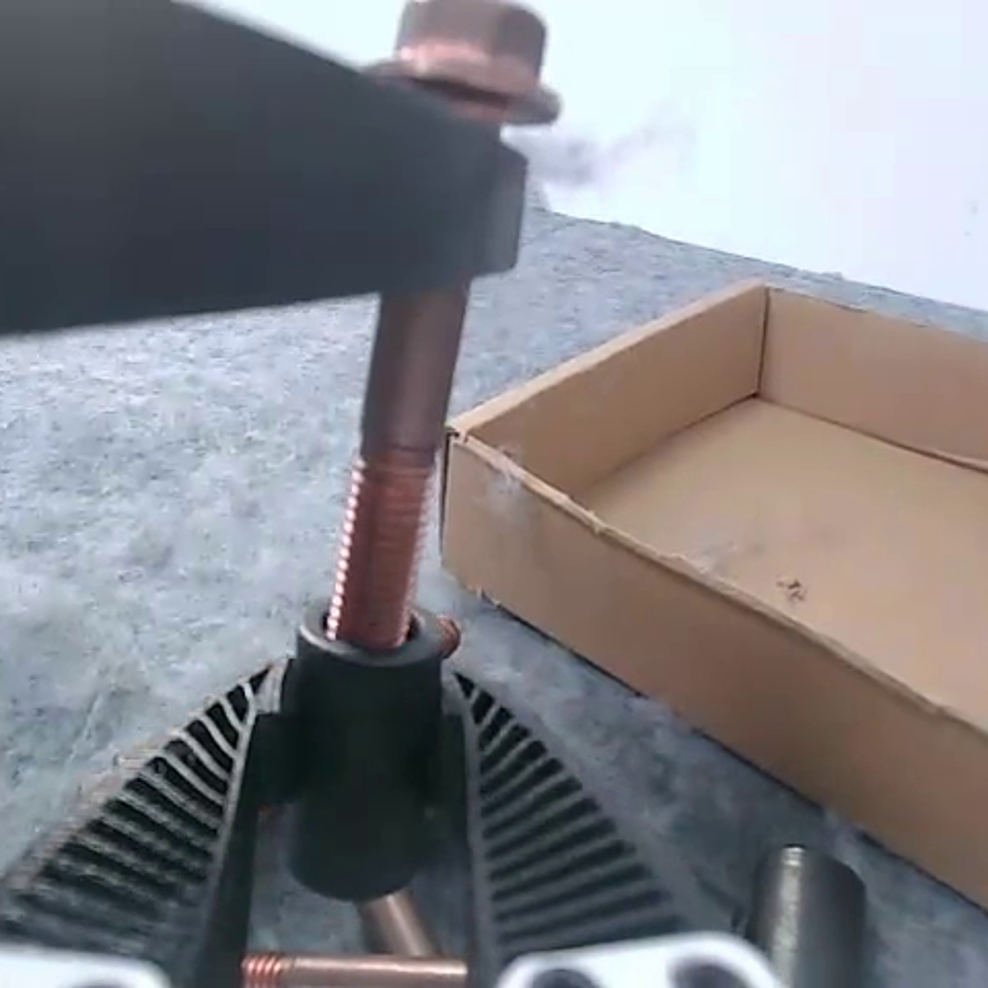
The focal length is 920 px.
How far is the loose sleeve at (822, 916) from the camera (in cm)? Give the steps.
Physical span ≈ 1.8 cm
Edge pixels: (758, 916), (865, 916)
Apparent span = 865 - 758 = 107 px
Distance = focal length × physical span / apparent span = 920 × 1.8 / 107 = 15.5 cm
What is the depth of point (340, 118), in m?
0.074
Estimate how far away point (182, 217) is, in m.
0.065
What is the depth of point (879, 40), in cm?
36.6
